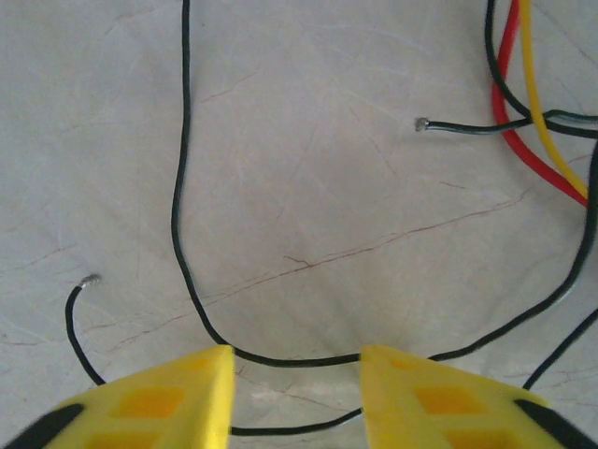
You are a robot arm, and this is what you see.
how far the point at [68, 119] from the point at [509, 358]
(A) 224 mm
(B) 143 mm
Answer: B
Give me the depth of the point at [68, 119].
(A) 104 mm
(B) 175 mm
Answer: A
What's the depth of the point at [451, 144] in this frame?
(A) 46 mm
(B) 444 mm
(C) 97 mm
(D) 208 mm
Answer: C
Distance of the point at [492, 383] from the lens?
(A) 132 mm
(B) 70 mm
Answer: B
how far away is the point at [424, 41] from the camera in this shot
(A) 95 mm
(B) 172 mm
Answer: A
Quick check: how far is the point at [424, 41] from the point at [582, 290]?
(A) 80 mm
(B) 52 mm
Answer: A
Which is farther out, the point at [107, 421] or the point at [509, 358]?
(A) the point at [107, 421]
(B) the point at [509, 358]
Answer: B
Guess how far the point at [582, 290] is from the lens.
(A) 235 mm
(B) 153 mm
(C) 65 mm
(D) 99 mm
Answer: D
